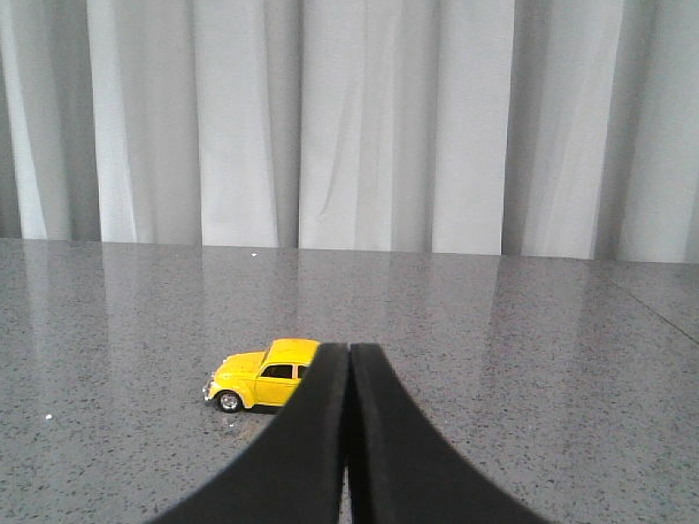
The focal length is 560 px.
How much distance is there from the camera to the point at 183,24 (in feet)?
2.267

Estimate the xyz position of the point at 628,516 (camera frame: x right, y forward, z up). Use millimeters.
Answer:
(147, 305, -134)

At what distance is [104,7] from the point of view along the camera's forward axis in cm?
67.8

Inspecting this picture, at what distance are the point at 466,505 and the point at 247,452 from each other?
0.096ft

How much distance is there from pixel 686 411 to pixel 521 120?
449 mm

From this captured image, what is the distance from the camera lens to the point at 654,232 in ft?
2.551

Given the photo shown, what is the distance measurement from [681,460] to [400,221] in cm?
47.7

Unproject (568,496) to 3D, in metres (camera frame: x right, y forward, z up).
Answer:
(0.120, 0.318, -0.129)

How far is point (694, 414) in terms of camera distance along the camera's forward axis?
1.346ft

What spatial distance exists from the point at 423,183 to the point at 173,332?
40.5 cm

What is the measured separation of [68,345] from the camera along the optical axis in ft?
1.541

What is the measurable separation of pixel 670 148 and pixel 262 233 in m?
0.546

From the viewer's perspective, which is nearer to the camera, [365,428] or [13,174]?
[365,428]

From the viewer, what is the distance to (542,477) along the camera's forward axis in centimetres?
33.3

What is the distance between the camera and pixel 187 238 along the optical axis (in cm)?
78.2

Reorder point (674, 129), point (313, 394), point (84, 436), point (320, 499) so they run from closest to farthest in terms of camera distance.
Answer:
point (320, 499), point (313, 394), point (84, 436), point (674, 129)

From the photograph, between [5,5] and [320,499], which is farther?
[5,5]

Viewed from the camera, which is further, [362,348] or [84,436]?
[84,436]

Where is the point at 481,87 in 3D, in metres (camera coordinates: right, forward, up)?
(0.166, 0.711, 0.219)

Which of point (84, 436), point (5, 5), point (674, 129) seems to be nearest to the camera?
point (84, 436)

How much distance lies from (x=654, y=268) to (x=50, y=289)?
2.397 feet

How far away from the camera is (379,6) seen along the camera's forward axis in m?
0.681

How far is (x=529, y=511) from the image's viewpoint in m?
0.063
